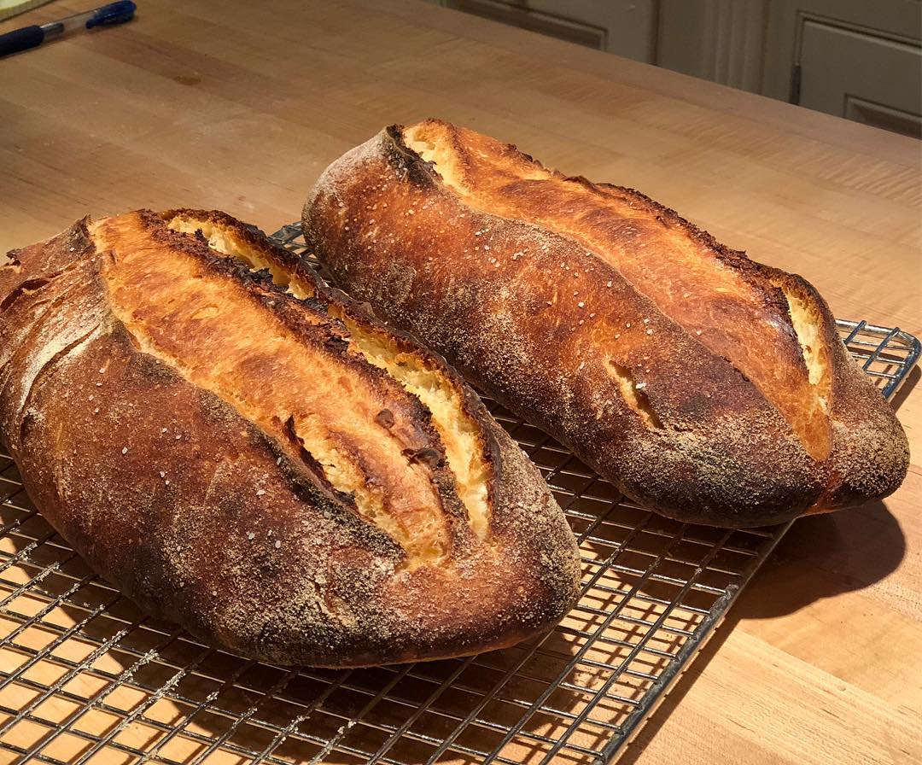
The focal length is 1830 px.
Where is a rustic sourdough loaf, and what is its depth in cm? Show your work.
Pixel: (608, 327)
Opposite edges: (326, 171), (898, 484)
Size in the image = sqrt((898 - 326)^2 + (484 - 171)^2) = 652 px
Actual size: about 26.0 cm
Distance = focal length * actual size / size in the image = 1830 * 26.0 / 652 = 73.0 cm
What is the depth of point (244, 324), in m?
0.68
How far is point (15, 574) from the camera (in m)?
0.68
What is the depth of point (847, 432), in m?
0.68
